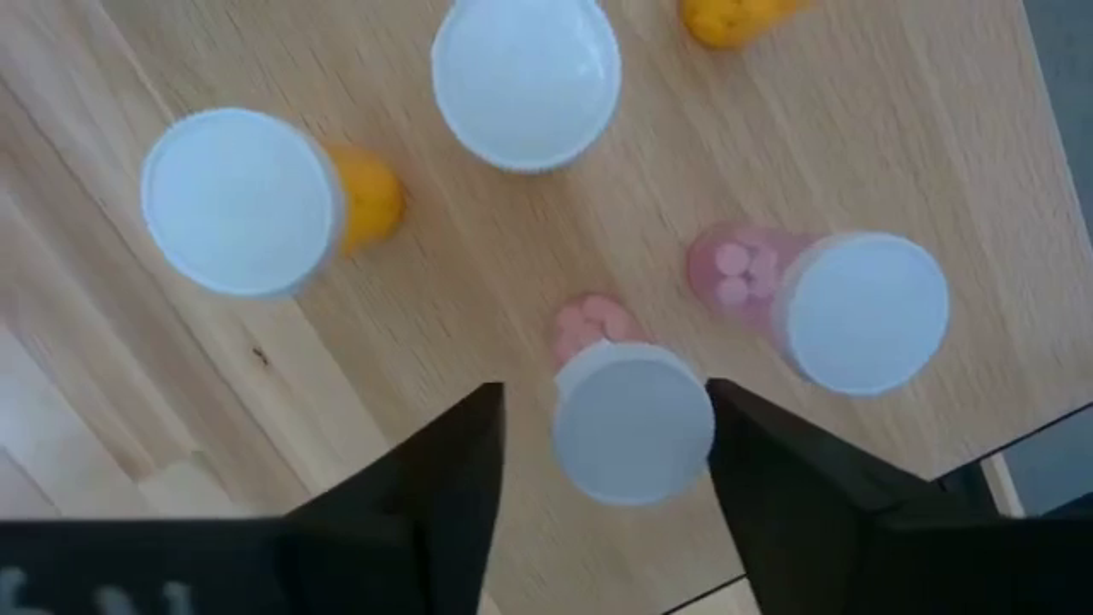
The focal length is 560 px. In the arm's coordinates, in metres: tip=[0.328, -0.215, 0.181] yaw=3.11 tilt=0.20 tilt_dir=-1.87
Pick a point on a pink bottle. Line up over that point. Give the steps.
Pink bottle: pixel (632, 424)
Going straight down, the gripper lands at: (608, 403)
Gap right in the image ~ 0.000 m
Gap up in the image ~ 0.003 m
Image right, in the arm's axes = (cos(yaw), sin(yaw)) = (cos(3.11), sin(3.11)) = (-1.000, 0.032)
Image up, in the arm's axes = (-sin(yaw), cos(yaw)) = (-0.032, -1.000)
Move = gap right * image right + gap up * image up = 0.000 * (-1.000, 0.032) + 0.003 * (-0.032, -1.000) = (0.000, -0.003) m
New position = tip + move = (0.328, -0.215) + (0.000, -0.003) = (0.328, -0.218) m
Length of the move = sqrt(0.000**2 + (-0.003)**2) = 0.003 m
Lined up already (within 0.02 m)? 0.003 < 0.02, so yes
